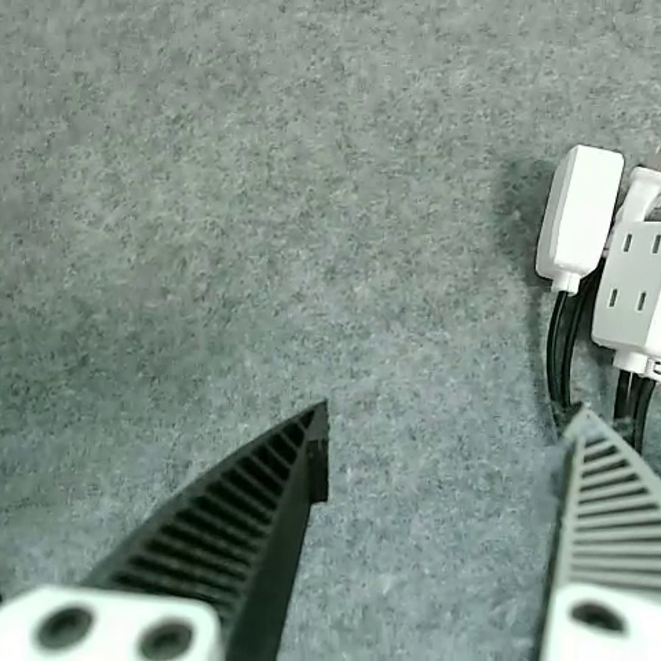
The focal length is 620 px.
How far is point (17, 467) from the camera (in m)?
0.248
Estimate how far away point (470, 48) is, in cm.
28.8
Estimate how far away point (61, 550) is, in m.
0.239
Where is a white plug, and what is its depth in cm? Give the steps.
Location: (585, 182)
Opposite edges: (560, 290), (594, 148)
Size in pixels = √((594 − 560)² + (290 − 148)²) = 146 px
Actual size ≈ 5.5 cm
Distance from the camera = focal length × actual size ÷ size in pixels = 620 × 5.5 ÷ 146 = 23.4 cm
